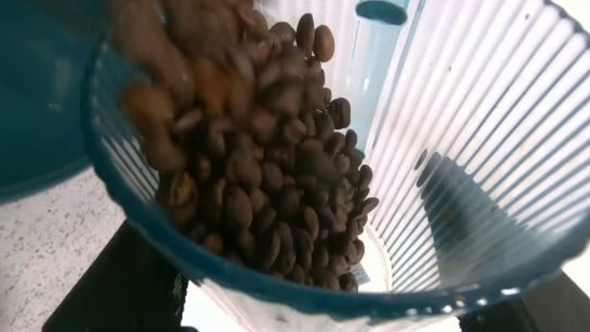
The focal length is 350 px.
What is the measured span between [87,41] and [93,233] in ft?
0.608

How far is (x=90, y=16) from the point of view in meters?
0.119

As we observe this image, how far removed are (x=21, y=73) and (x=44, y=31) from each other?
1.9cm

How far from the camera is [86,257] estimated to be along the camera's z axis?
262mm

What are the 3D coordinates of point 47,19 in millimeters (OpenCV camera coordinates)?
(-83, -49, 115)

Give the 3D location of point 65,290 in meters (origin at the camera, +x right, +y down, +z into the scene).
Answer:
(-0.174, 0.094, 0.254)

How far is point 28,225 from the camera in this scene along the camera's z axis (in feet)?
0.638

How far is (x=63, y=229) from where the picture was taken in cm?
22.2

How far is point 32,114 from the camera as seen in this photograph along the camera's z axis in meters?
0.099

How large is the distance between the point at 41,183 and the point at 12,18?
0.062m

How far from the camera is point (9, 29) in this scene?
0.354 feet

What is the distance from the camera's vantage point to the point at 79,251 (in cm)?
25.0

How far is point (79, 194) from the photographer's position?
223 millimetres

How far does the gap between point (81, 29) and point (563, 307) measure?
156mm

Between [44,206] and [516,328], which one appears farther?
[44,206]

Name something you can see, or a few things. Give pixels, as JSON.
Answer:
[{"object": "cup", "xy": [482, 142]}]

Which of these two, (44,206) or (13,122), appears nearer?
(13,122)
